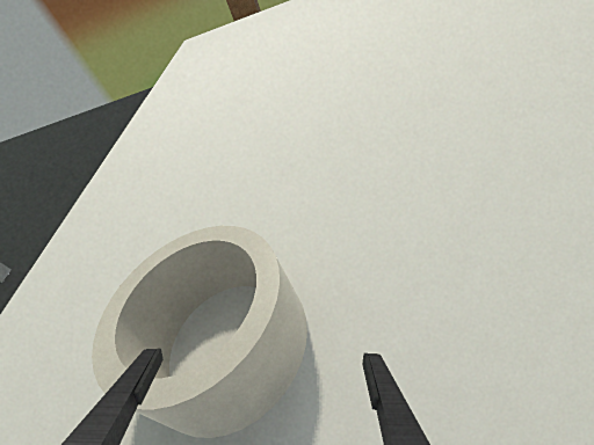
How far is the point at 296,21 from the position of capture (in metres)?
0.68

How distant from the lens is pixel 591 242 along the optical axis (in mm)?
169

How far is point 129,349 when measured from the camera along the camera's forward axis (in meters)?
0.16

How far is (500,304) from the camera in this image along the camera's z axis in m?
0.16

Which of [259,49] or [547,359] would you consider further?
[259,49]

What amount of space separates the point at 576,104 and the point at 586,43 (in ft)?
0.36

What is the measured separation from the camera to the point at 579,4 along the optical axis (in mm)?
359

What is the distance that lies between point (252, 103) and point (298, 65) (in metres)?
0.11

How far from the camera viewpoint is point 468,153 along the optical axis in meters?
0.24

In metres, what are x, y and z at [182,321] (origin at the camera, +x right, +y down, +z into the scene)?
(-0.075, 0.065, 0.210)

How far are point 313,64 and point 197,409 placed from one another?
0.47m

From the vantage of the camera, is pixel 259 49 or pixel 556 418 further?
pixel 259 49

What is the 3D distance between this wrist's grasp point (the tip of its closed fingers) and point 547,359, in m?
0.13

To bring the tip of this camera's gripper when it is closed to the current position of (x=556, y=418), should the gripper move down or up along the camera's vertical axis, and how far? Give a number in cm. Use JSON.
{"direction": "down", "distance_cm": 3.4}

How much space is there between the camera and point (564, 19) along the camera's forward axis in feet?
1.13

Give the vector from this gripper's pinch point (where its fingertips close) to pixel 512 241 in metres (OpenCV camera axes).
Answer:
(0.134, -0.032, 0.079)

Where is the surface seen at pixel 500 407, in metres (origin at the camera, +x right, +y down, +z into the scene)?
(0.084, 0.076, 0.133)

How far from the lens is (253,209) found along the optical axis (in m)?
0.28

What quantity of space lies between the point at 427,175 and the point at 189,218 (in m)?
0.20

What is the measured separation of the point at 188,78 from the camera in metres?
0.62

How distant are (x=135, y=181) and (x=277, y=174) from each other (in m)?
0.19

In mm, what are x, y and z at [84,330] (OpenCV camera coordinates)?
(-155, 79, 234)

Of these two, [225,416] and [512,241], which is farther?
[512,241]

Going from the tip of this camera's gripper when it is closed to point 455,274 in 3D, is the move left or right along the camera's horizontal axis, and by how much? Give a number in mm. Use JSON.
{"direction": "right", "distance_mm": 100}

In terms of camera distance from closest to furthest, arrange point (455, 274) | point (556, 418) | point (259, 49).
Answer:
point (556, 418)
point (455, 274)
point (259, 49)

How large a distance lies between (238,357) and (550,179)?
0.710 ft

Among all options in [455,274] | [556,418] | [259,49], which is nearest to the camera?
[556,418]
